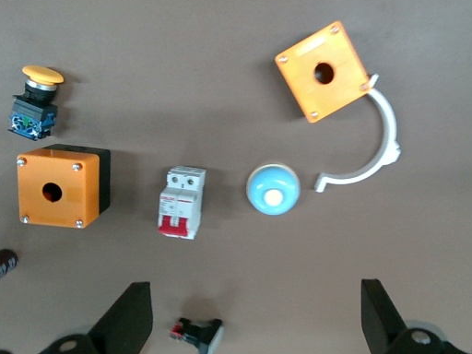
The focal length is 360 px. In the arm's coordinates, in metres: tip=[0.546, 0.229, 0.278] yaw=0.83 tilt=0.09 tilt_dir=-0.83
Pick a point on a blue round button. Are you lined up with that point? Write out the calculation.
Blue round button: at (272, 185)
Spot straight below the gripper: (270, 157)
Error right in the picture ~ 0.002 m
Error up in the picture ~ -0.025 m
Picture right, in the arm's axes = (cos(yaw), sin(yaw)) = (cos(0.83), sin(0.83)) = (0.675, 0.738)
Picture up, in the arm's axes = (-sin(yaw), cos(yaw)) = (-0.738, 0.675)
Move = error right * picture right + error up * picture up = 0.002 * (0.675, 0.738) + (-0.025) * (-0.738, 0.675) = (0.020, -0.015) m
Goal = tip + move = (0.546, 0.229) + (0.020, -0.015) = (0.566, 0.214) m
Length of the move = sqrt(0.020**2 + (-0.015)**2) = 0.025 m
Lined up (within 0.02 m)? 0.025 >= 0.02, so no
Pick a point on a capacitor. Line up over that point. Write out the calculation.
Capacitor: at (2, 262)
Spot straight below the gripper: (270, 157)
Error right in the picture ~ -0.334 m
Error up in the picture ~ -0.120 m
Picture right, in the arm's axes = (cos(yaw), sin(yaw)) = (cos(0.83), sin(0.83)) = (0.675, 0.738)
Picture up, in the arm's axes = (-sin(yaw), cos(yaw)) = (-0.738, 0.675)
Move = error right * picture right + error up * picture up = -0.334 * (0.675, 0.738) + (-0.120) * (-0.738, 0.675) = (-0.137, -0.327) m
Goal = tip + move = (0.546, 0.229) + (-0.137, -0.327) = (0.409, -0.098) m
Length of the move = sqrt((-0.137)**2 + (-0.327)**2) = 0.355 m
Lined up to begin with (within 0.02 m)? 0.355 >= 0.02, so no
